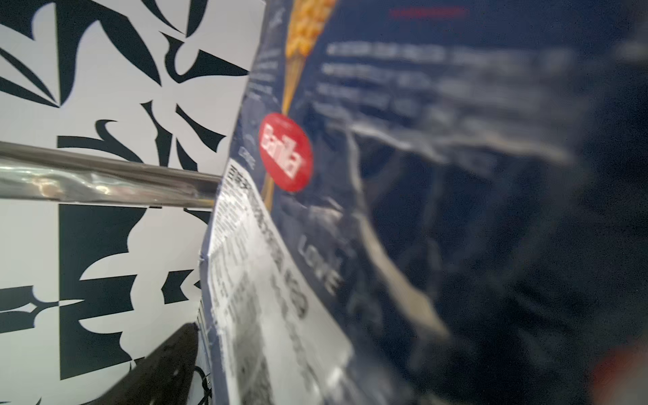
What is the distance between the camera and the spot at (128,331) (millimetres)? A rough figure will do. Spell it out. Five hundred eighty millimetres
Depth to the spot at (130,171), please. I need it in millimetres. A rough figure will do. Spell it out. One hundred forty-four millimetres
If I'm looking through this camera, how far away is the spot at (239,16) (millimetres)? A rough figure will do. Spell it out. Four hundred fifty-five millimetres
